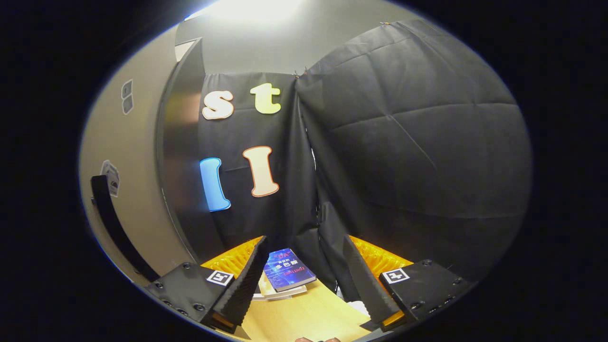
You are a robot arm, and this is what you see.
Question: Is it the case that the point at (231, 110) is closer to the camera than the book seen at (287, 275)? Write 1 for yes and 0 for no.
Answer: 0

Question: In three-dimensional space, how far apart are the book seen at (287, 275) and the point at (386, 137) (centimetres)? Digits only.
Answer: 69.5

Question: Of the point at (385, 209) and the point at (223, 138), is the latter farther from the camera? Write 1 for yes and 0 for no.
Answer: 1

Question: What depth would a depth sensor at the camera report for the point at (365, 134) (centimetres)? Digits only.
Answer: 54.5

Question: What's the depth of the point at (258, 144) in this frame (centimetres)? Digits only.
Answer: 82.7

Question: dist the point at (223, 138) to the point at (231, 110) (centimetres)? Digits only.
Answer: 20.1

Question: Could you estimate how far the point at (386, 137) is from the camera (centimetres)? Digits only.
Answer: 46.7

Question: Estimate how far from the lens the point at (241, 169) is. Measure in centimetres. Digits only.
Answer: 77.4

